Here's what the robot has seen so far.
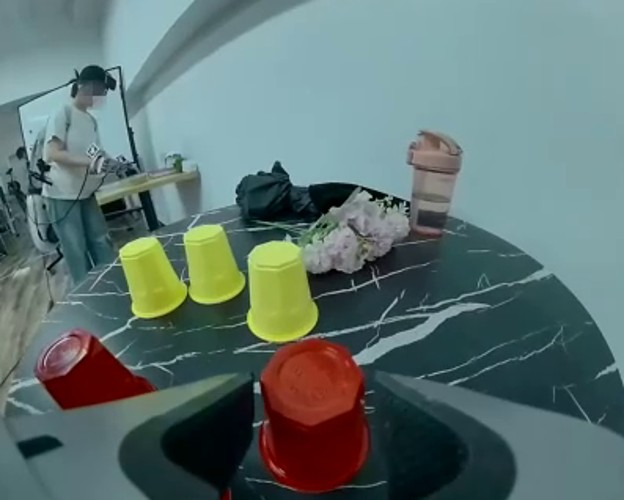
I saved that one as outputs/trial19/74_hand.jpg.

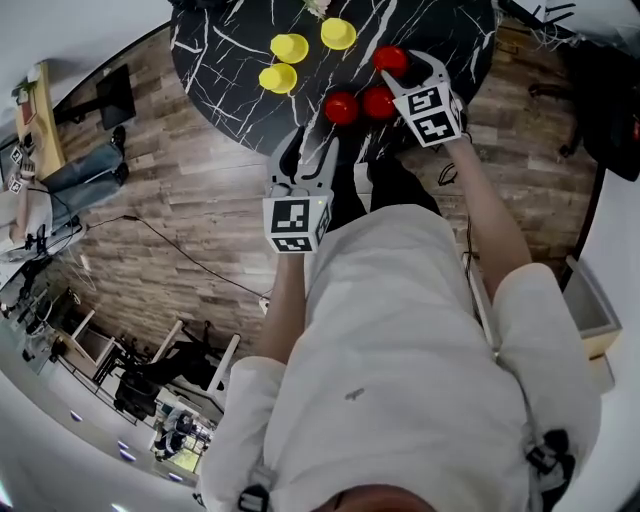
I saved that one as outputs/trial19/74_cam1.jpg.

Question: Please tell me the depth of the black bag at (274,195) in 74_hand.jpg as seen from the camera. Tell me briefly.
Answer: Around 49.8 cm.

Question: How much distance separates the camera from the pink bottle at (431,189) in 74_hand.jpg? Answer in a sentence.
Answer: Its depth is about 38.7 cm.

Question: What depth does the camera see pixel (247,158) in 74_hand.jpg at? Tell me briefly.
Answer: Maybe 98.1 cm.

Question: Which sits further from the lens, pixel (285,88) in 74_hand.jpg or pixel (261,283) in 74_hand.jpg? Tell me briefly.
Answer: Probably pixel (285,88) in 74_hand.jpg.

